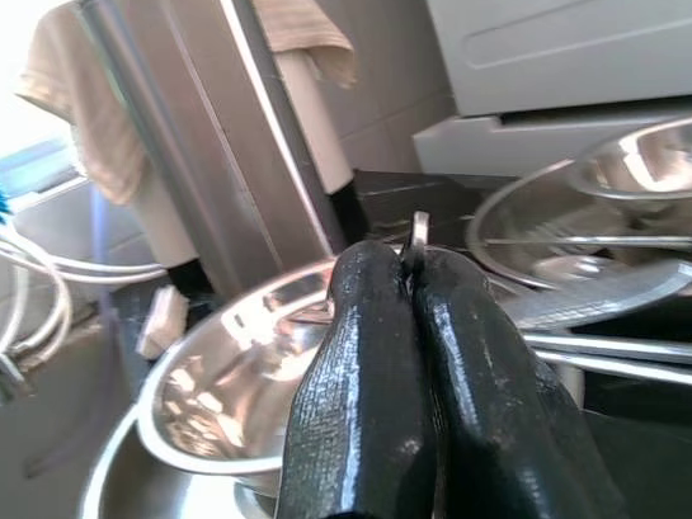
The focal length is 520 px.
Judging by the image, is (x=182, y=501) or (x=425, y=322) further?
(x=182, y=501)

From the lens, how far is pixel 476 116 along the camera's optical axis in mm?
542

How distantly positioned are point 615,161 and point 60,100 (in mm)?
412

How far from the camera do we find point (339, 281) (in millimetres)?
85

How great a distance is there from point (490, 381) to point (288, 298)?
0.19 metres

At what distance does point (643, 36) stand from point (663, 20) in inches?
0.64

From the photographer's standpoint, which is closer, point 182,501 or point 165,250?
point 182,501

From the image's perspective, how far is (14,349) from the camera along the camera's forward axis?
0.37 m

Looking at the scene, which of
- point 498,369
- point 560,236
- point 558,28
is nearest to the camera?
point 498,369

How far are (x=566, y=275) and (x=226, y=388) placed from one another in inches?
6.72

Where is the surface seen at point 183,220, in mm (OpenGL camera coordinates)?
(-118, 29, -365)

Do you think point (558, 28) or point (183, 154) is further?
point (558, 28)

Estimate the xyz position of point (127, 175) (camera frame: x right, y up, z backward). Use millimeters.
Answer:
(-181, 70, -416)

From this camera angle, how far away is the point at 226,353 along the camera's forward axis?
23.0 cm

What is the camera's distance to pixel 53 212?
20.65 inches

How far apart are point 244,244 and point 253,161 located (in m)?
0.06

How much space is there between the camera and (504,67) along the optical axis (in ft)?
1.57

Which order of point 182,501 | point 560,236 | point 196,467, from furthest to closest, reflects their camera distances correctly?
point 560,236, point 182,501, point 196,467

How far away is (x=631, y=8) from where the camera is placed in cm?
37.0

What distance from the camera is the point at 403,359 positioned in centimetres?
6.4

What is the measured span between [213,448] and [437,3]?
46.4 cm

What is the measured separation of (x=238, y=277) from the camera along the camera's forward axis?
368 millimetres

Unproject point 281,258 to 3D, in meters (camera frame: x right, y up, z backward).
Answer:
(-0.047, 0.001, -0.365)
